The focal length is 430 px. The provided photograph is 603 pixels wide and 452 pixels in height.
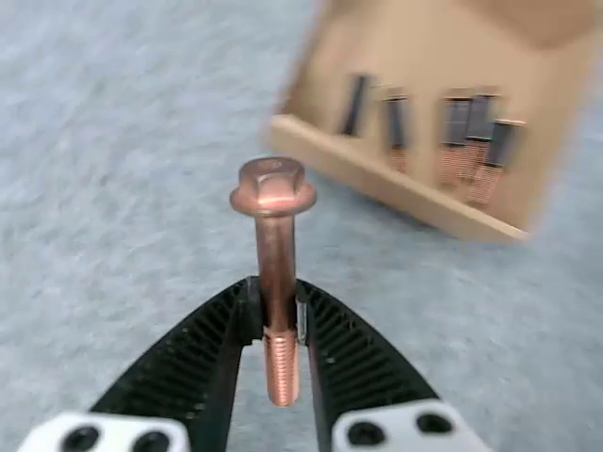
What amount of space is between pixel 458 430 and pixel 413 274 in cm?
26.4

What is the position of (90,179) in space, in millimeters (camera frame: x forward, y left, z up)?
(291, 135, 29)

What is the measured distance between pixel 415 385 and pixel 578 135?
0.373 meters

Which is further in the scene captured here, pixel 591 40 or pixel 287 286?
pixel 591 40

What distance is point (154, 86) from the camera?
298mm

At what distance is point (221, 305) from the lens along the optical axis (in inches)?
4.54

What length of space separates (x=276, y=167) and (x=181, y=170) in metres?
0.206

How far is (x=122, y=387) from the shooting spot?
8.3 cm

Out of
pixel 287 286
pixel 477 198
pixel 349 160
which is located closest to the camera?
pixel 287 286

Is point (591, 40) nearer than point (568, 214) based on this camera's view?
Yes

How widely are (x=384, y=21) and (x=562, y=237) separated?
23.3 cm

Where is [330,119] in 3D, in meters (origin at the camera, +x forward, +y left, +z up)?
(0.309, -0.029, 0.074)

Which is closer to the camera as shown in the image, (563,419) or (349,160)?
(349,160)

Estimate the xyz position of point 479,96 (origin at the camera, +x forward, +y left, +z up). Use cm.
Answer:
(32.7, -14.3, 9.5)

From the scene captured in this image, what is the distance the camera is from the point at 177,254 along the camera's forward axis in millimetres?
299

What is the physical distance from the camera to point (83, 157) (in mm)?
290

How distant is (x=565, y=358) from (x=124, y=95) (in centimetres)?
40.7

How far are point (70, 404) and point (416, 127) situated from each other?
12.12 inches

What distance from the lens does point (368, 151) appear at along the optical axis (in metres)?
0.313

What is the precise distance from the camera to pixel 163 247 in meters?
0.297

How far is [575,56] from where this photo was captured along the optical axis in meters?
0.297

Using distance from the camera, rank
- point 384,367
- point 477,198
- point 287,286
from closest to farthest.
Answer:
point 384,367 < point 287,286 < point 477,198

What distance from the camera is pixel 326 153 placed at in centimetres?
25.9
